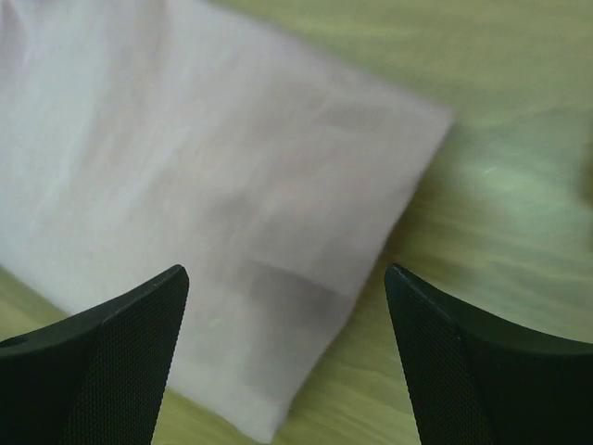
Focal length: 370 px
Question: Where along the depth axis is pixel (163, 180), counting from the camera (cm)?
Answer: 21.2 cm, roughly.

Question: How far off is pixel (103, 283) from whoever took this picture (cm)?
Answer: It's roughly 22.7 cm from the lens.

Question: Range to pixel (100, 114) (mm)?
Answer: It's about 229 mm away.

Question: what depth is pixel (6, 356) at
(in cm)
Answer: Roughly 6.1 cm from the viewpoint.

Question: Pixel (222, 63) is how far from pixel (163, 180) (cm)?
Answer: 7.4 cm

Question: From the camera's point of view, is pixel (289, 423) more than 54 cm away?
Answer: No

